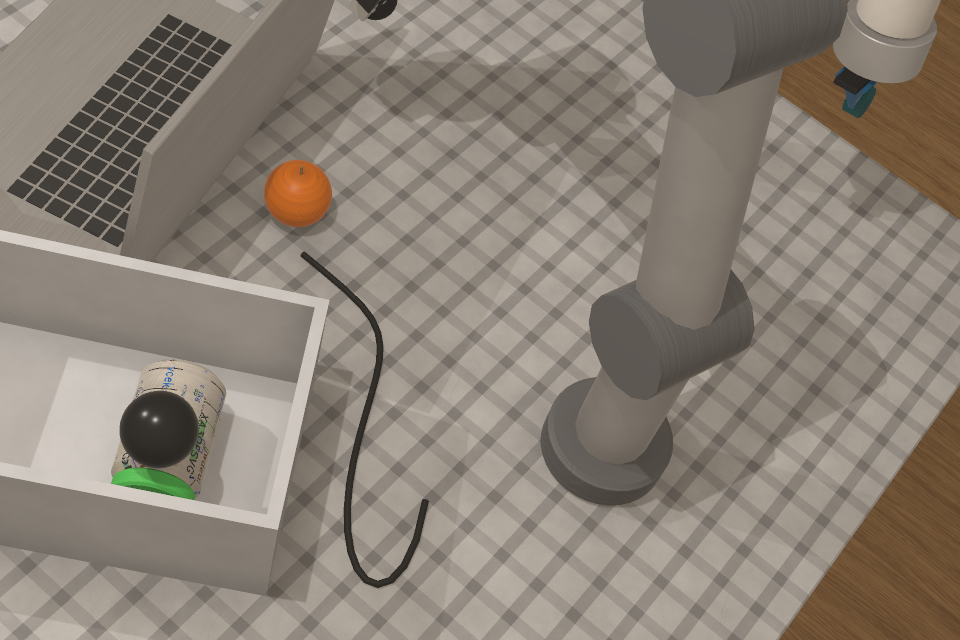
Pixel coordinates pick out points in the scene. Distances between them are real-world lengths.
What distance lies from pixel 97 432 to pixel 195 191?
9.24 inches

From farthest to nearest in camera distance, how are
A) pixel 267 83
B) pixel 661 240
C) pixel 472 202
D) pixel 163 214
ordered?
pixel 472 202
pixel 267 83
pixel 163 214
pixel 661 240

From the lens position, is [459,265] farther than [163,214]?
Yes

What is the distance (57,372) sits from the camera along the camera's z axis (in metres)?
1.140

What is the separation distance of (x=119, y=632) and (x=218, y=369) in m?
0.238

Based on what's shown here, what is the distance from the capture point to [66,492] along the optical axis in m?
0.967

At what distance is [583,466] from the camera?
115.1 cm

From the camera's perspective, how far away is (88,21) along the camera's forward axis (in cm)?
134.3

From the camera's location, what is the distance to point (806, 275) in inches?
53.50

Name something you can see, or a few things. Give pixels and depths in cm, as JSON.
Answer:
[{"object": "ball", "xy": [159, 429], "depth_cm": 99.4}]

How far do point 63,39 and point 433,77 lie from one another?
0.358 meters

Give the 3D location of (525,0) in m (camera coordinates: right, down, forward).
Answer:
(0.049, -0.342, 1.496)

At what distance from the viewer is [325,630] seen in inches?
42.02

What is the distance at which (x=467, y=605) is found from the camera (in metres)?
1.101

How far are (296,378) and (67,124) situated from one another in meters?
0.331

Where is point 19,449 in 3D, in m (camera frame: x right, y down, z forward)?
(-0.362, 0.102, 1.097)

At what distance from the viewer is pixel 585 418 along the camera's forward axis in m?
1.144

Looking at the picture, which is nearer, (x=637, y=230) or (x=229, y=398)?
(x=229, y=398)
